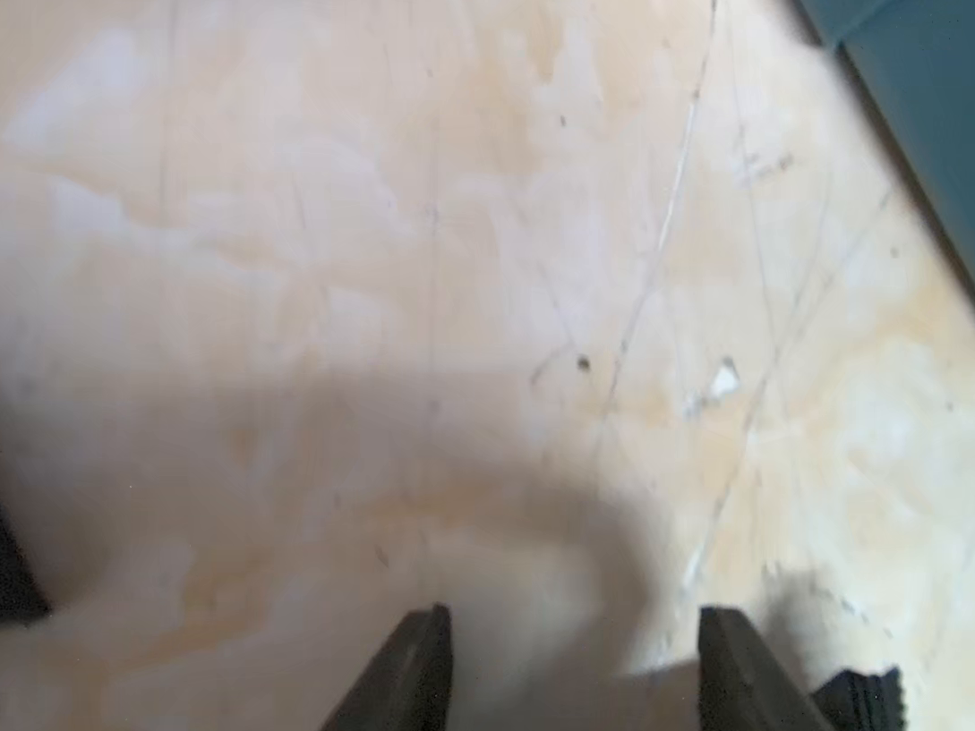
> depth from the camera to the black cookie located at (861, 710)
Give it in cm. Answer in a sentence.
The distance between the lens and the black cookie located at (861, 710) is 9.9 centimeters.
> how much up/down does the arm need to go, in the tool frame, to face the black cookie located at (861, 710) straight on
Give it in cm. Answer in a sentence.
Seen from the wrist camera, the black cookie located at (861, 710) sits off the gripper axis vertically, at 1.2 centimeters down.
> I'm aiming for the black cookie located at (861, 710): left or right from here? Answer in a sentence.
Aligning the TCP with the black cookie located at (861, 710) requires a shift to the right.
